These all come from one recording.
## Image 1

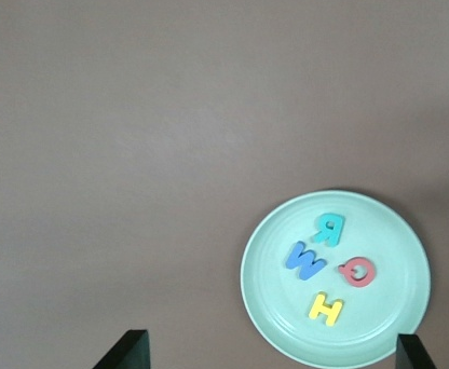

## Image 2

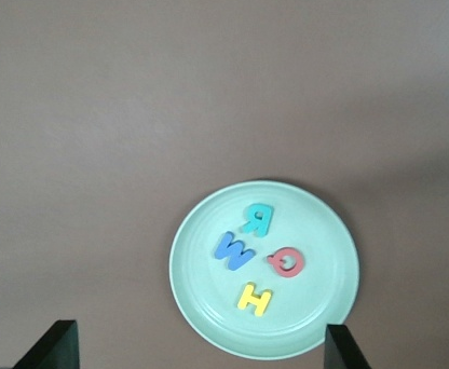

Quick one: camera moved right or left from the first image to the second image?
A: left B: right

B: right

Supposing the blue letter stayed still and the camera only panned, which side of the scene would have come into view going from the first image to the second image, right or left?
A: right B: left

A: right

